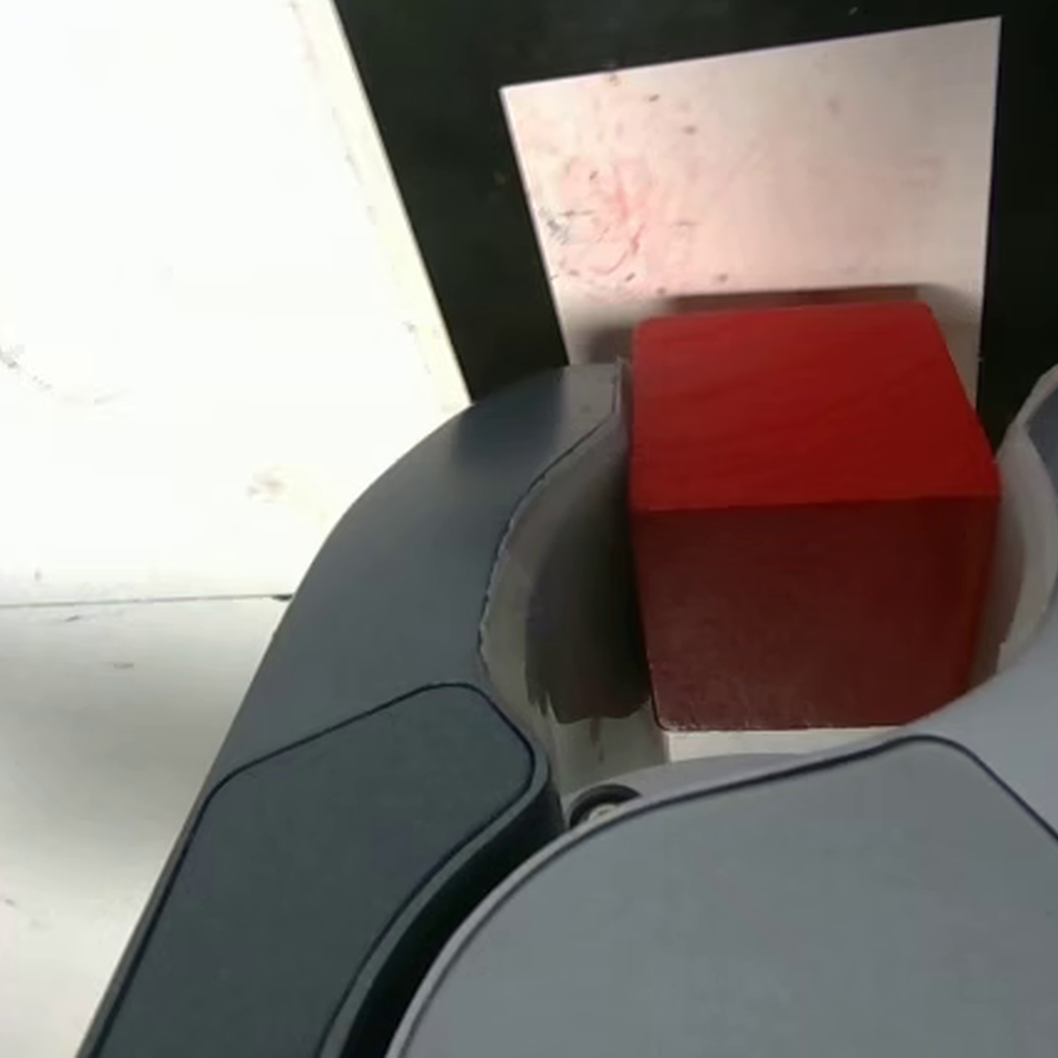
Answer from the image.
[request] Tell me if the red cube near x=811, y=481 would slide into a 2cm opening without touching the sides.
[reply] no
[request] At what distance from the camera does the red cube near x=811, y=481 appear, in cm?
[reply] Close to 10.3cm.
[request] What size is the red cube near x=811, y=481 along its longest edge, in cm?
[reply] Estimated 5.4cm.
